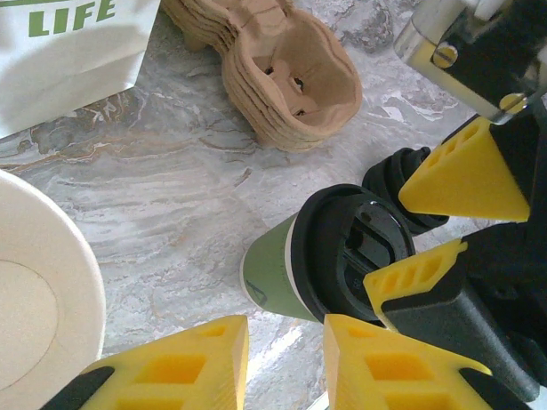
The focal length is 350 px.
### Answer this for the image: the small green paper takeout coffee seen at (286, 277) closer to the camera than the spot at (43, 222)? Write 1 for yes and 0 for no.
0

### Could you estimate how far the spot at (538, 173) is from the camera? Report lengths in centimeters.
The camera is 10.4 centimeters from the spot at (538, 173).

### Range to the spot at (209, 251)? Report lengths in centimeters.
Around 27.9 centimeters.

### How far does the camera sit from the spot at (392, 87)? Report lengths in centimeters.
Somewhere near 45.0 centimeters.

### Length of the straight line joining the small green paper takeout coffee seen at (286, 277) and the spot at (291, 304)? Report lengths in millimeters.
That's roughly 22 millimeters.

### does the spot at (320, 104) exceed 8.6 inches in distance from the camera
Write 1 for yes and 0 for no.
1

